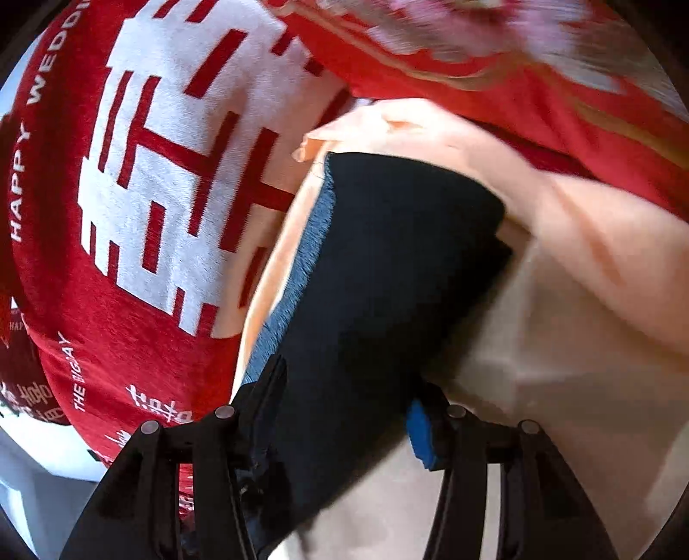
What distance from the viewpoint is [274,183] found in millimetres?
250

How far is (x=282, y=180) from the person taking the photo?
0.252 meters

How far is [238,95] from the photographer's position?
18.7 centimetres

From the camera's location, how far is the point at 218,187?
234 mm

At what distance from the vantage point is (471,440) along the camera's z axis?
0.201 feet

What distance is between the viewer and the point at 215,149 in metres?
0.211

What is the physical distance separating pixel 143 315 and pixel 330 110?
1.144ft

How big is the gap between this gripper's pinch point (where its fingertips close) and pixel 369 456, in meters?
0.076

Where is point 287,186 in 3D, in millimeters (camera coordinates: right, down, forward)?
(-52, -111, 256)

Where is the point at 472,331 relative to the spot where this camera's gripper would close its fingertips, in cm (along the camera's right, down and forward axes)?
(6.7, -1.7, -0.8)

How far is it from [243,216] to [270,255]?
5.4 centimetres

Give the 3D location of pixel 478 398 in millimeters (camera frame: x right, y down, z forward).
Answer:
(70, 52, 111)

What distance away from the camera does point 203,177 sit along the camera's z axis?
223 millimetres

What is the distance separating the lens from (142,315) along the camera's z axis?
0.296 metres

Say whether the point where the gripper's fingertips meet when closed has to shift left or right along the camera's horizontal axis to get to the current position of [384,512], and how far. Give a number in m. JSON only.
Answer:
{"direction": "right", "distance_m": 0.030}

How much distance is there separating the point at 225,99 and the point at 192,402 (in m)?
0.484

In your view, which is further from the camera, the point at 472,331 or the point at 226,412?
the point at 472,331

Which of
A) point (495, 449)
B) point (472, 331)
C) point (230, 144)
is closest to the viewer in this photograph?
point (495, 449)

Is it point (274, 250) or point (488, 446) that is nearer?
point (488, 446)

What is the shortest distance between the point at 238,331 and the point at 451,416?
12.65 inches

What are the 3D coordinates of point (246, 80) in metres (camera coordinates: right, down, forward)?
(-0.086, -0.201, 0.179)

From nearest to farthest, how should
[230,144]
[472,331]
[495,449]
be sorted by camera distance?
[495,449], [472,331], [230,144]

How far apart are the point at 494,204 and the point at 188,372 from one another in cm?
44.9

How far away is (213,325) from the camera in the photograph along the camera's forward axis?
324 millimetres

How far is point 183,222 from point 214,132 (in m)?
0.101

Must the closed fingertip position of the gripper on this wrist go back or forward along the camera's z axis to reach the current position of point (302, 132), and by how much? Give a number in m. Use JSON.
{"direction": "forward", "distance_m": 0.099}
